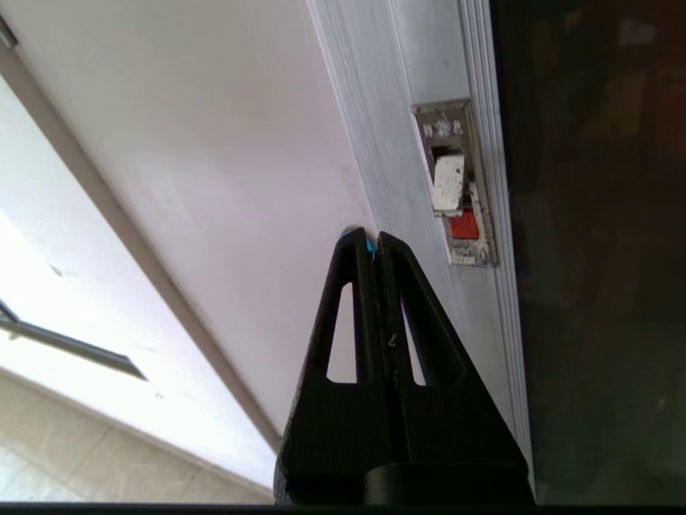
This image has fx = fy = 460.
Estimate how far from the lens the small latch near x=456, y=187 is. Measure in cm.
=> 19.7
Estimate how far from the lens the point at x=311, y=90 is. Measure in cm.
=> 45.3
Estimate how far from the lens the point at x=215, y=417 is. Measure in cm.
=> 126.9
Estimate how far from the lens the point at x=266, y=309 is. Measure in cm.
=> 79.7
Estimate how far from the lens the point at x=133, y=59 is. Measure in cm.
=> 54.0
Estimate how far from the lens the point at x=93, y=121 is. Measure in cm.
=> 65.8
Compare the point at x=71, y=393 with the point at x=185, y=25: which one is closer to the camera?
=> point at x=185, y=25
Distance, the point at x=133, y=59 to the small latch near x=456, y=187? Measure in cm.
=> 49.7
